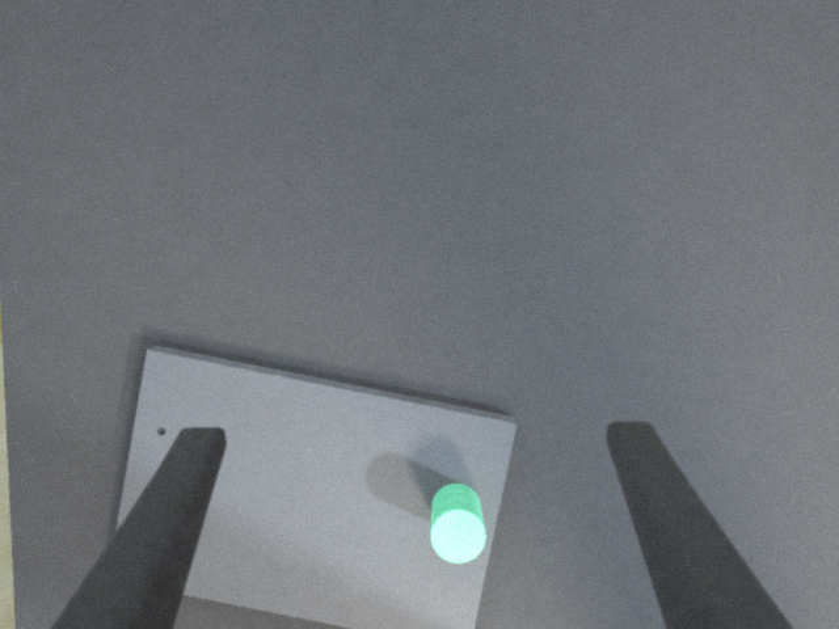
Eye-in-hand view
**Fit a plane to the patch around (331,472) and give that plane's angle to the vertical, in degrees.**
90°

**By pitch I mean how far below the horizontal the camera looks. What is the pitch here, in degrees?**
86°

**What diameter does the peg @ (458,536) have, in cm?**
2.8cm

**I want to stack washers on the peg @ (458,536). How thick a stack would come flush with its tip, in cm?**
4.6cm

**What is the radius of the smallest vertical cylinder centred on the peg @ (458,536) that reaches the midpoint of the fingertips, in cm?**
11.7cm

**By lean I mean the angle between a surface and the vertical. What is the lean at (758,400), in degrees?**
90°

